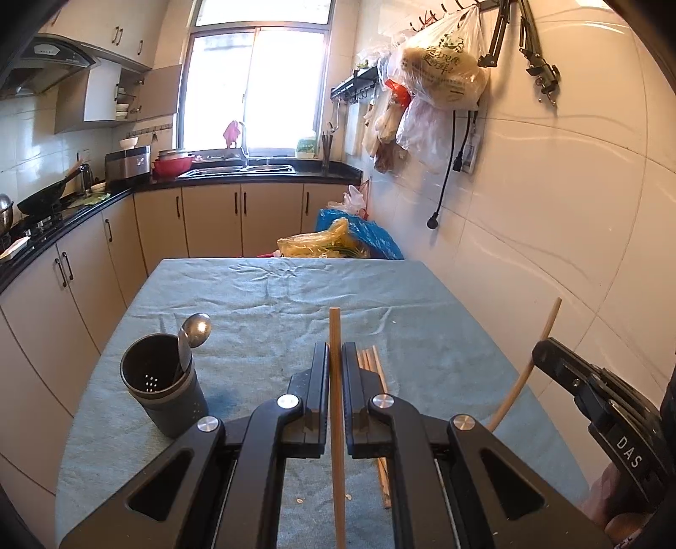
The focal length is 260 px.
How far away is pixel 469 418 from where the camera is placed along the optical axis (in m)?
0.064

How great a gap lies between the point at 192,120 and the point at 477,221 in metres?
2.130

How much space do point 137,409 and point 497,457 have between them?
36.8cm

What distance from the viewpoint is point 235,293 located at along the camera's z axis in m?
0.479

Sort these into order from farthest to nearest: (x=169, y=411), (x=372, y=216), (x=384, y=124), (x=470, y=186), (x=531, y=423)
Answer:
(x=372, y=216) > (x=384, y=124) > (x=470, y=186) > (x=531, y=423) > (x=169, y=411)

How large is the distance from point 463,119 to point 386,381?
2.351 ft

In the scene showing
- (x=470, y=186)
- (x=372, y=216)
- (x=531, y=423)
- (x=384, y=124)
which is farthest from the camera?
(x=372, y=216)

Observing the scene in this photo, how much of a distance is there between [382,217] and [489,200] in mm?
687

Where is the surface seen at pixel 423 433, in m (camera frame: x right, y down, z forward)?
(0.025, 0.043, 0.062)

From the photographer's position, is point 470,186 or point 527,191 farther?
point 470,186

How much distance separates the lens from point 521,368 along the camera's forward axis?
449 millimetres

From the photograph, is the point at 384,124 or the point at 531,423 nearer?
the point at 531,423

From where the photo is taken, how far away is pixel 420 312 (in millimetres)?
501

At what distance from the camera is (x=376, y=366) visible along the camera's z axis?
0.362 meters

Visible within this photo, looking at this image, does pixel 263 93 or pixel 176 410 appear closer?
pixel 176 410

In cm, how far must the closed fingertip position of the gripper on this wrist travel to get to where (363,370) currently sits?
3.4

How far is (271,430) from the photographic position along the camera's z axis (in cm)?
6.5

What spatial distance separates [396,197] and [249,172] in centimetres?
90.1

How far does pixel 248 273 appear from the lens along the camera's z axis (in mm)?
546

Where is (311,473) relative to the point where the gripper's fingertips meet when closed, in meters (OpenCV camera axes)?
(-0.026, 0.166, 0.089)

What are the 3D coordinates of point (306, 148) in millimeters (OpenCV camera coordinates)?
(-223, -1048, 1812)

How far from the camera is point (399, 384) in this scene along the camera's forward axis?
1.119 ft

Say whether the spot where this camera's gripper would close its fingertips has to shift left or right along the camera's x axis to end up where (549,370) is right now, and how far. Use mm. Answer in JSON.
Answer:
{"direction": "right", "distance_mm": 129}

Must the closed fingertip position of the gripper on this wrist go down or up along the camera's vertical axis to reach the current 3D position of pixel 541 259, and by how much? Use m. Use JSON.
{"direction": "up", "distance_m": 0.084}

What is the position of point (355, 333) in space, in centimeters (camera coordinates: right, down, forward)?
(3.3, 8.5, 42.7)

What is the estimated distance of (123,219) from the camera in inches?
42.66

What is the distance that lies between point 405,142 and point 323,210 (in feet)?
1.590
